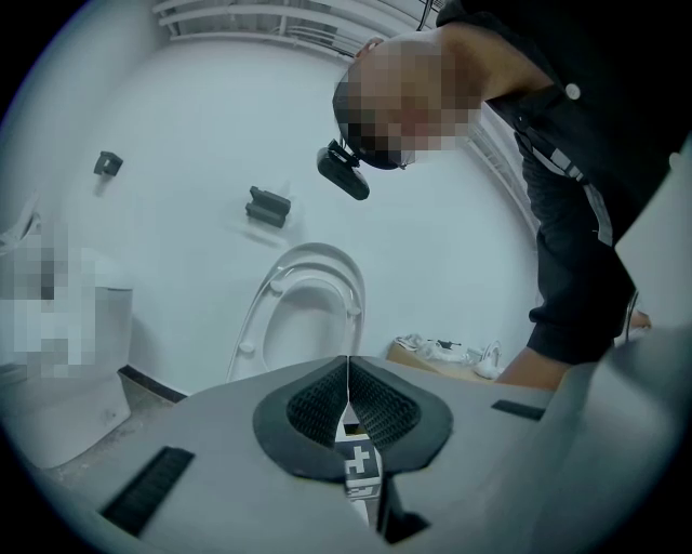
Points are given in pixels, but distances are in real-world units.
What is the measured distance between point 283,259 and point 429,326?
3.113 feet

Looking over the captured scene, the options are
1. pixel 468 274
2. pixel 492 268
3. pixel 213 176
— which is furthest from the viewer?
pixel 492 268

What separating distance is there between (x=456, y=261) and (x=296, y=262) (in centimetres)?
110.0

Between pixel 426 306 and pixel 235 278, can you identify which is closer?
pixel 235 278

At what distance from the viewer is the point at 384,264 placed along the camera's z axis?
844 mm

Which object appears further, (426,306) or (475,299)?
(475,299)

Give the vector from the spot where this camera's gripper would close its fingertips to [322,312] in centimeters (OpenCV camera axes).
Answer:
(-9.1, 7.4, 44.3)

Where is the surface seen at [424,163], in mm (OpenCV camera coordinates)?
(542, -781, 946)

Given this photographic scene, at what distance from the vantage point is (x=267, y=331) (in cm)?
46.8

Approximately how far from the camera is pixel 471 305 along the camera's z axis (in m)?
1.120

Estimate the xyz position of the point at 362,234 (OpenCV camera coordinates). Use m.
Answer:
(0.080, -0.207, 0.799)

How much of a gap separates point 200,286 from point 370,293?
2.593 ft

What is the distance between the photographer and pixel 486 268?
1.196 meters

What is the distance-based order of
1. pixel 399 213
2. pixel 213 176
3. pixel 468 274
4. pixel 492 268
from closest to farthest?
pixel 213 176 → pixel 399 213 → pixel 468 274 → pixel 492 268

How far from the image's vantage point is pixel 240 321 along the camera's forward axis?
61.2 cm

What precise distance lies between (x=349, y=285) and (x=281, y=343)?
0.298 m

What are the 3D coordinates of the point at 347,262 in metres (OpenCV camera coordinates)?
(0.003, -0.050, 0.607)

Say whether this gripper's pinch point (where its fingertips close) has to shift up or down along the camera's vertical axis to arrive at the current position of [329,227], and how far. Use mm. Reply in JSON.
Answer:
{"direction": "up", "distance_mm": 277}

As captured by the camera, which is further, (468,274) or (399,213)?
(468,274)

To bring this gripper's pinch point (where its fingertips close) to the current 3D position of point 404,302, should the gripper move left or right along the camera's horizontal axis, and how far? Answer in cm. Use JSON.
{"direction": "right", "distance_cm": 32.4}

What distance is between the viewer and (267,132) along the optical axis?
0.619m

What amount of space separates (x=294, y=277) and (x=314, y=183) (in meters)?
0.502

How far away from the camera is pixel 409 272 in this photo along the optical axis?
35.43 inches

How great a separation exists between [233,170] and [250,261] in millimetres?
444

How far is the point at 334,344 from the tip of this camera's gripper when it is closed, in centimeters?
46.8

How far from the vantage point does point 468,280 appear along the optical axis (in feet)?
3.602

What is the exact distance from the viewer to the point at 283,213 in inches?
24.60
